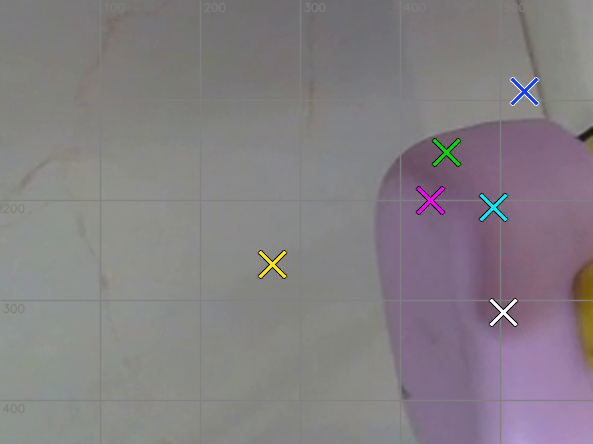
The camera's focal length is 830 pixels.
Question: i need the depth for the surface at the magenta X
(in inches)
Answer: The depth is 4.7 inches.

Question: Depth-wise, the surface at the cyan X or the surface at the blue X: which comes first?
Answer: The surface at the cyan X is closest.

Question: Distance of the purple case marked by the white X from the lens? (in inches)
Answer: Somewhere near 4.4 inches.

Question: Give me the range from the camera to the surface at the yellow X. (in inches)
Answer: Approximately 11.3 inches.

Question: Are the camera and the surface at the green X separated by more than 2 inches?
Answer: yes

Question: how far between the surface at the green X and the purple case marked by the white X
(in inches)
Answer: Roughly 1.0 inches in a straight line.

